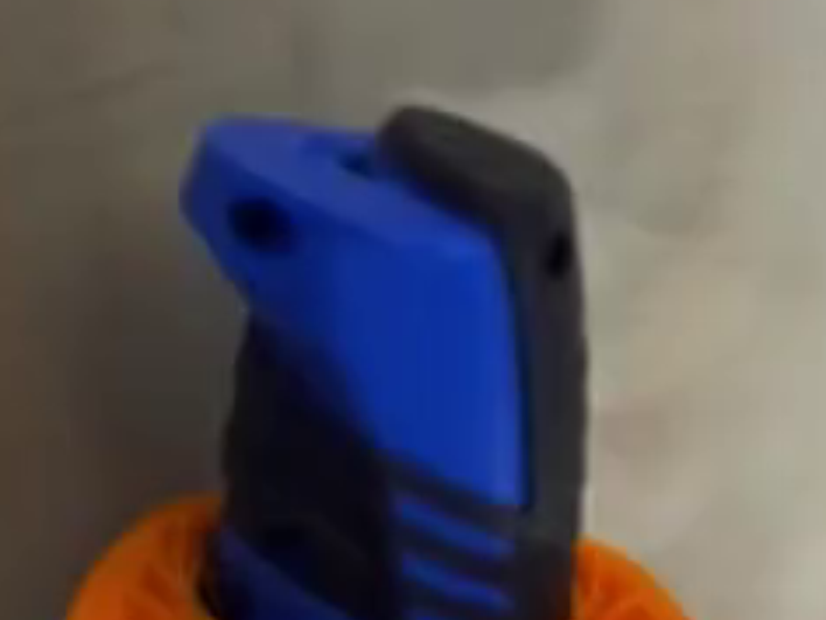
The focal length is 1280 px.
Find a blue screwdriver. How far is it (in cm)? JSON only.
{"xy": [383, 446], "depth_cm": 15.2}
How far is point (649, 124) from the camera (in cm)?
20.5
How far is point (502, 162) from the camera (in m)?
0.15
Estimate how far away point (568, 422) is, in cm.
15.5
